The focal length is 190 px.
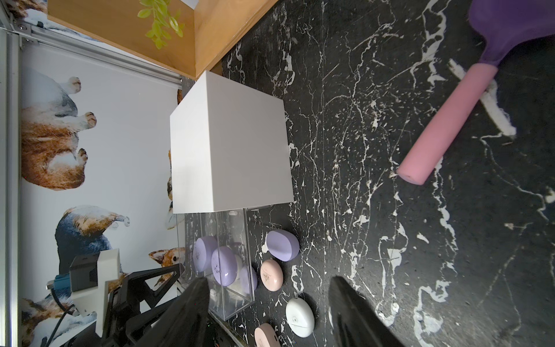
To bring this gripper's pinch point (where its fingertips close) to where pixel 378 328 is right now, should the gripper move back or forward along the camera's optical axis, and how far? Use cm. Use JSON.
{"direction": "back", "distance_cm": 3.4}

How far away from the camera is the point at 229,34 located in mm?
338

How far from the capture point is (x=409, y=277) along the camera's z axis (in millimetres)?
208

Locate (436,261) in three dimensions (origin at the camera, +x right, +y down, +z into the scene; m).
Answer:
(0.166, 0.079, 0.191)

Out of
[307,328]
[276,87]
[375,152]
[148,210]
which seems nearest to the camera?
[375,152]

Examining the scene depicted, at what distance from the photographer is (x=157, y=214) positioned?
0.737 meters

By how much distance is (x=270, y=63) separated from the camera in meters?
0.370

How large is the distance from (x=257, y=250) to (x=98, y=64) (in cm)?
75.5

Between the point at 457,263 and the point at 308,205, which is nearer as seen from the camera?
the point at 457,263

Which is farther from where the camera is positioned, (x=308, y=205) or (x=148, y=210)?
(x=148, y=210)

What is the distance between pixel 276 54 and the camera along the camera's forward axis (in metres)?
0.359

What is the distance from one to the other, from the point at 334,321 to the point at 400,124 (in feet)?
0.670

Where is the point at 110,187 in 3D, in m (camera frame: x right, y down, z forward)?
(-0.529, 0.036, 0.648)

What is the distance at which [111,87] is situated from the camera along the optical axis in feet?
2.143

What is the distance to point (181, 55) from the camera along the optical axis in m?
0.426

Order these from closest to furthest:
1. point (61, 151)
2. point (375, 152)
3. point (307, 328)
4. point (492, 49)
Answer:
point (492, 49), point (375, 152), point (307, 328), point (61, 151)

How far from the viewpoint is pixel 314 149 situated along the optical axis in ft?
0.972

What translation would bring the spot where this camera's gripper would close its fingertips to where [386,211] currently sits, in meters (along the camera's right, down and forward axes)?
(0.135, -0.012, 0.129)

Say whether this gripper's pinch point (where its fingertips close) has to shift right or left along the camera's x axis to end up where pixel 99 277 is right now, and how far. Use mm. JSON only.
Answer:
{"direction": "left", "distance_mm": 219}

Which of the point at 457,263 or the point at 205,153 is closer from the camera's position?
the point at 457,263

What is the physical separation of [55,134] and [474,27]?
0.896m

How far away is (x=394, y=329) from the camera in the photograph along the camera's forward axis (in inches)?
8.61

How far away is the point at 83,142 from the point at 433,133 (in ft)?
2.789

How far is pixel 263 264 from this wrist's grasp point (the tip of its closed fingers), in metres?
0.282

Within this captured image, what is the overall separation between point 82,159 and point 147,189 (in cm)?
19.7

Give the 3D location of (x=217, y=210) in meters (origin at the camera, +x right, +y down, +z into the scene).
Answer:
(-0.063, 0.040, 0.237)

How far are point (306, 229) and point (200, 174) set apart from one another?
179 millimetres
